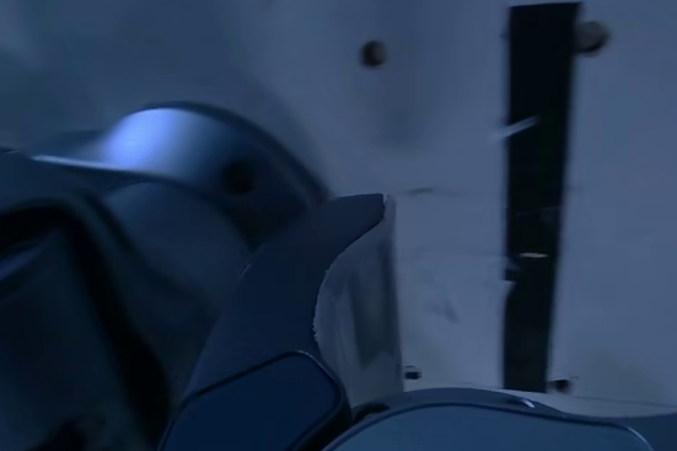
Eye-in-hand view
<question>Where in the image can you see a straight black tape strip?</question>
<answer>(537, 196)</answer>
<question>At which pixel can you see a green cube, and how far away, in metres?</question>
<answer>can't see any green cube</answer>
